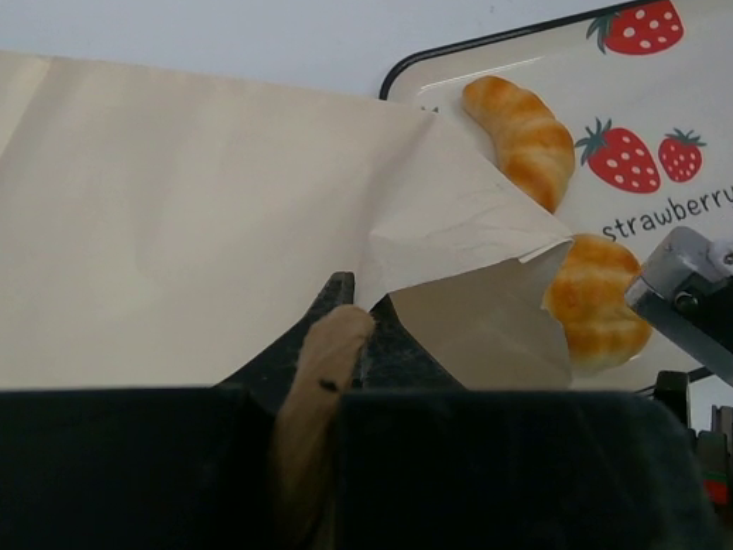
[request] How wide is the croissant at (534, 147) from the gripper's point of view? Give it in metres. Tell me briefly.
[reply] Measured across, the croissant at (534, 147) comes to 0.044m.
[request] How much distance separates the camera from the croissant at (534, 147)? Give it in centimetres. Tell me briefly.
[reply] The croissant at (534, 147) appears at a camera distance of 34.7cm.
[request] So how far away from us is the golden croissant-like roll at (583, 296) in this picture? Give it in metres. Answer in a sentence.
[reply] The z-distance from the camera to the golden croissant-like roll at (583, 296) is 0.313m.
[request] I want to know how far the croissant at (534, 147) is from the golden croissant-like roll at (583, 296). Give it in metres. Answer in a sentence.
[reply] A string stretched from the croissant at (534, 147) to the golden croissant-like roll at (583, 296) would measure 0.097m.
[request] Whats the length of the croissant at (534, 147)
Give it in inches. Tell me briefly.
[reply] The maximum extent of the croissant at (534, 147) is roughly 3.7in.
